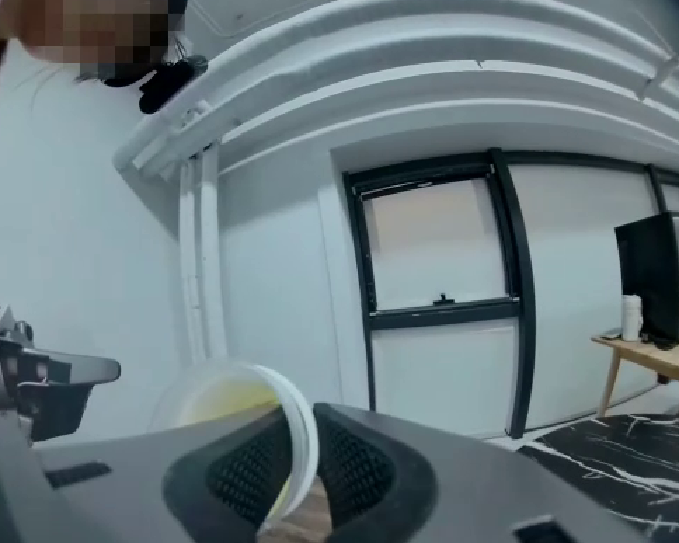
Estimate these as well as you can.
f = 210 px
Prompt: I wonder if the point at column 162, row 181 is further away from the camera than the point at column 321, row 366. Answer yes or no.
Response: Yes.

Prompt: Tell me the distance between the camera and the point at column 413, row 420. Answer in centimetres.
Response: 110.3

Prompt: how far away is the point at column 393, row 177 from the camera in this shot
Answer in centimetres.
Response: 122.0

